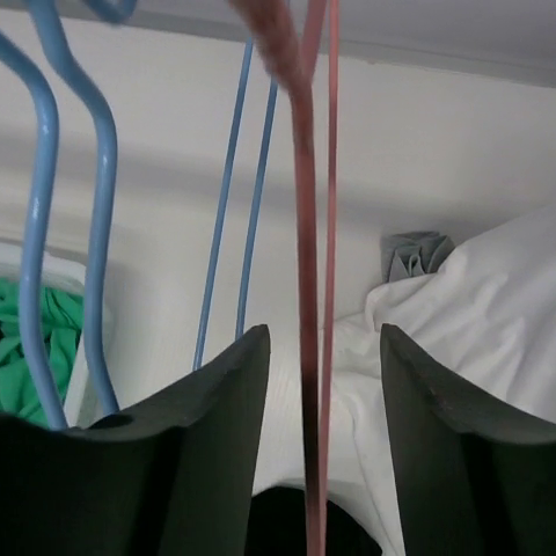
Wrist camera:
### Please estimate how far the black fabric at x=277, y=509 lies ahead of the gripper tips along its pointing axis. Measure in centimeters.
roughly 3 cm

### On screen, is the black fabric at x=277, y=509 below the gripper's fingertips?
yes

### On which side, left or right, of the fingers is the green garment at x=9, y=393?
left

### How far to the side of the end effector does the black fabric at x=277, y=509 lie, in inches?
2 in left

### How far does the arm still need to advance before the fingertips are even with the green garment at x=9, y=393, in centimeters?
roughly 8 cm

